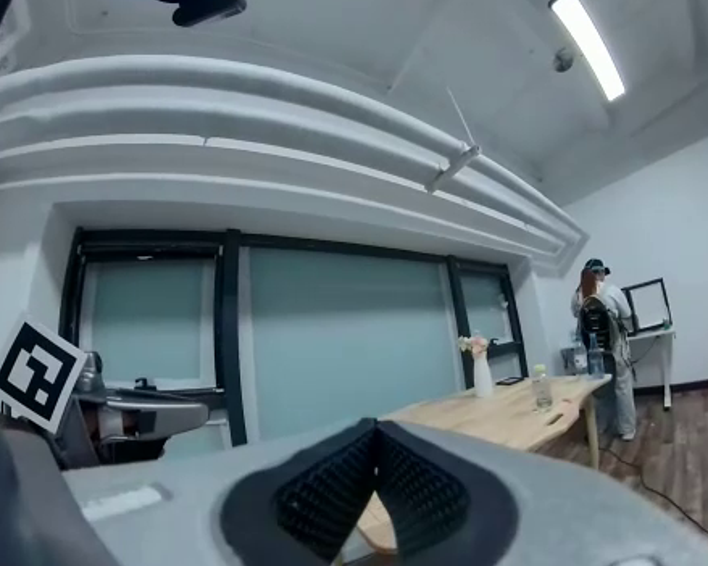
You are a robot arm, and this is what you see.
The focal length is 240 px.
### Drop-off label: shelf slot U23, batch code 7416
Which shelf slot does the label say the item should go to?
The label says it should go to shelf slot U23.

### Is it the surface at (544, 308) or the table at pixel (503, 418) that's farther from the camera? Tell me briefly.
the surface at (544, 308)

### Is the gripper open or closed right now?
Closed, with the fingertips together

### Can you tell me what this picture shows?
A wide-angle view past a gripper shows a white room with frosted windows, a wooden table holding a vase of flowers and bottles, and a person standing near the far wall.

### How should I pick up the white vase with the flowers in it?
Grip it gently around its body and keep it upright so it doesn't tip or disturb the flowers.

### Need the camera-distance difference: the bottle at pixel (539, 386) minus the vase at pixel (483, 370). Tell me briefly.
-0.415 metres, approximately.

